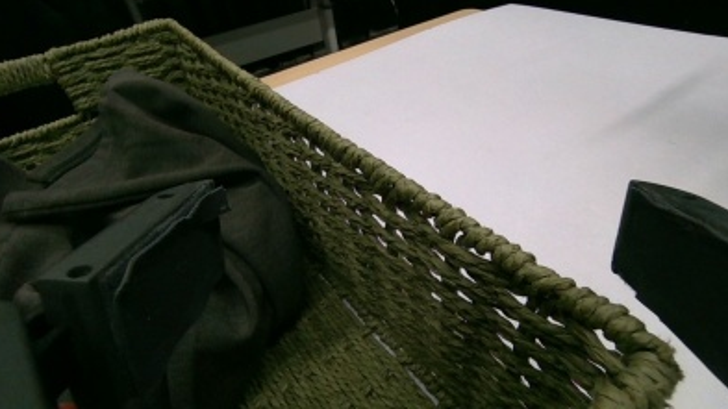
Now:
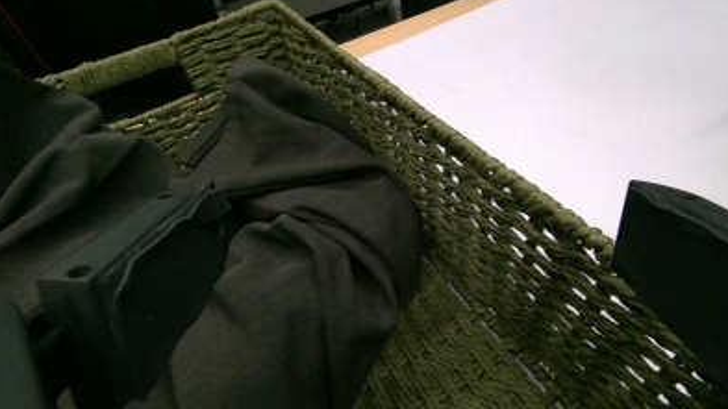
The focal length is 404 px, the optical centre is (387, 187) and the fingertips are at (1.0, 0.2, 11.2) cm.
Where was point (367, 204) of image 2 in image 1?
[238, 209]
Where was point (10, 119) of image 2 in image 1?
out of view
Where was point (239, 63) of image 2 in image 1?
[117, 76]
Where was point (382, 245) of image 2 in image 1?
[248, 250]
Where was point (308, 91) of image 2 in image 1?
[190, 103]
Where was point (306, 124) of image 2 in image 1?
[187, 136]
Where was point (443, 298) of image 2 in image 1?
[335, 314]
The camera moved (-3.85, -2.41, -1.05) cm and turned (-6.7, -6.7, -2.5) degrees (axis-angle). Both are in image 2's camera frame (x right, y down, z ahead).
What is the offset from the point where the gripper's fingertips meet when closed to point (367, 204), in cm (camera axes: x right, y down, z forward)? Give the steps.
Match in image 1: (238, 209)
Lens distortion: small
With the camera's turn undone = (238, 209) rotated by (6.7, 6.7, 2.5) degrees = (290, 156)
Disparity in x = 290 - 367 = -77 px
Pixels from centre = 290 - 387 = -97 px
Depth = (focal length × move right - pixels from centre × move ahead) / disparity = (404 × (-3.85) - (-97) × (-1.05)) / (-77) = (-1555.4 - 101.85) / (-77) = -1657.25 / (-77) = 21.5 cm
Right of the camera = (x - centre x) × depth / focal length = (367 - 387) × 21.5 / 404 = -1.1 cm
Down from the camera = (y - centre y) × depth / focal length = (204 - 187) × 21.5 / 404 = 0.9 cm
From the fingertips = (right, down, depth) - fingertips = (-1.1, 0.9, 21.5) - (1.0, 0.2, 11.2) = (-2.1, 0.7, 10.3) cm
Between the fingers? no
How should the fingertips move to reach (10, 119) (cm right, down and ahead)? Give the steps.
Match in image 1: out of view, so can't triangulate
Estimated depth ≈ 23.5 cm
Right of the camera ≈ -22.2 cm
Down from the camera ≈ -4.0 cm
From the fingertips = (right, down, depth) - fingertips = (-22.2, -4.0, 23.5) - (1.0, 0.2, 11.2) = (-23.2, -4.2, 12.3) cm
Between the fingers? no
